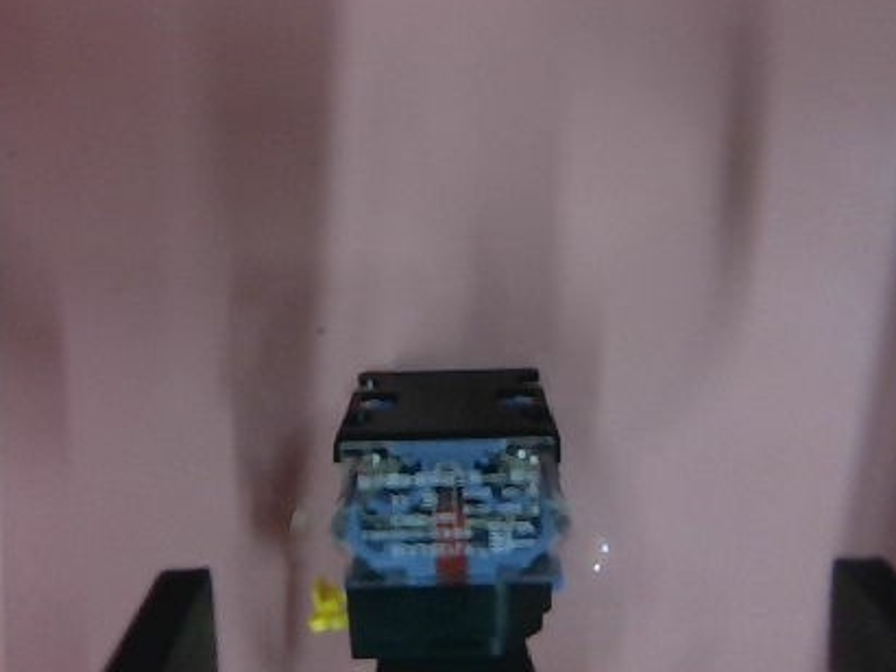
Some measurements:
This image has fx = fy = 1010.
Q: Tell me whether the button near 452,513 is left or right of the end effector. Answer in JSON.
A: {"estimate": "left"}
